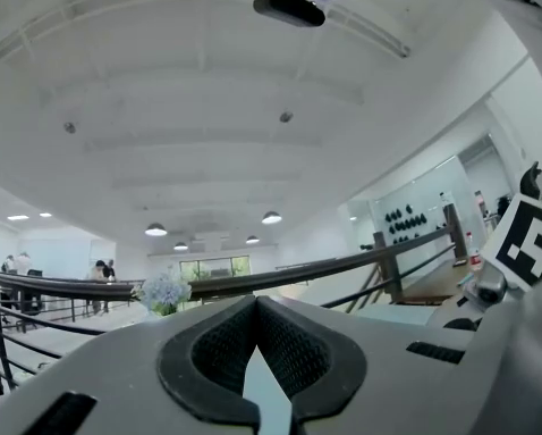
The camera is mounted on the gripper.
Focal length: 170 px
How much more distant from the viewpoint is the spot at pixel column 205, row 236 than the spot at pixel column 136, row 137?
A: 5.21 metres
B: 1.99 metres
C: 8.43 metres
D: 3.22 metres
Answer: D
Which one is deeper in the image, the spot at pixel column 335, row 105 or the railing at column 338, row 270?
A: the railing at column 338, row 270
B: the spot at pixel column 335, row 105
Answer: B
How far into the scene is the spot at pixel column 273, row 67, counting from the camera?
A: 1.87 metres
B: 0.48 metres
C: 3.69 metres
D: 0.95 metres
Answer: A
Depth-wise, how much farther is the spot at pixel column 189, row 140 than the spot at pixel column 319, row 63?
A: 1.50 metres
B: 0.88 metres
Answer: B
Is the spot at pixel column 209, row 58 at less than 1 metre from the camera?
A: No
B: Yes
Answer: A
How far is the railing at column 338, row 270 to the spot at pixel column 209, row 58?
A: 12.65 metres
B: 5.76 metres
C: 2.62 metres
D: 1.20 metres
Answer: C
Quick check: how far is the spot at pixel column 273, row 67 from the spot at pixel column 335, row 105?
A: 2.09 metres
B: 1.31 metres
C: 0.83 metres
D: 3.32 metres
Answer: B
